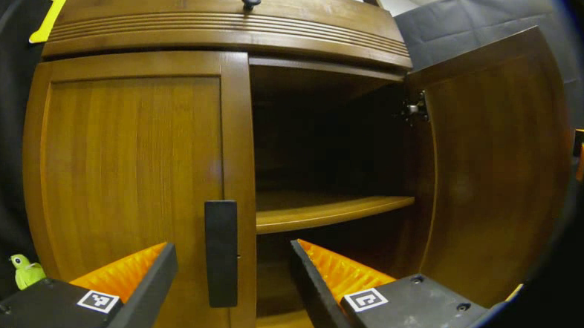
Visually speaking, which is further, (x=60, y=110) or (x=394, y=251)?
(x=394, y=251)

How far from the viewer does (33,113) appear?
5.60 inches

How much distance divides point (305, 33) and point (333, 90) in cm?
15.4

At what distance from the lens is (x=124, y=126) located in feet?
0.658

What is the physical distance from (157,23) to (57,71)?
147 millimetres

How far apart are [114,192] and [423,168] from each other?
424mm

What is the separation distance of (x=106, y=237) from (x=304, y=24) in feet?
1.310

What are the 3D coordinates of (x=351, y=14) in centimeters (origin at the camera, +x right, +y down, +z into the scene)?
(11.8, -26.9, 31.6)

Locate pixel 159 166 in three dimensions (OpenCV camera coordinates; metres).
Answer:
(-0.135, 0.006, 0.217)

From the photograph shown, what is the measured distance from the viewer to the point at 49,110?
0.157 m

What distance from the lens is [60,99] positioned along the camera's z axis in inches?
6.41

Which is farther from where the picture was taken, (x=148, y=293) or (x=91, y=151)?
(x=91, y=151)

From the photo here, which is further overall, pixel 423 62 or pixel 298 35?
pixel 423 62

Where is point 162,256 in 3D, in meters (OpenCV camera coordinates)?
(-0.073, 0.067, 0.119)

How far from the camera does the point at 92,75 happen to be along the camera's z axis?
0.178m

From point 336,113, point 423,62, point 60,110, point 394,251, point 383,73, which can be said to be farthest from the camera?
point 423,62

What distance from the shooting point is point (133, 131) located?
0.205 m

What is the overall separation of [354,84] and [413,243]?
0.327m

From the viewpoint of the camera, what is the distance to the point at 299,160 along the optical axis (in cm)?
61.9

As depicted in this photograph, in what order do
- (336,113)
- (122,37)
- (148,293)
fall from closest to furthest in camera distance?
1. (148,293)
2. (122,37)
3. (336,113)

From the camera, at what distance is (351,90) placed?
41.5cm

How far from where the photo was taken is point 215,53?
0.236m

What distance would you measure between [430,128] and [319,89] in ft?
0.679
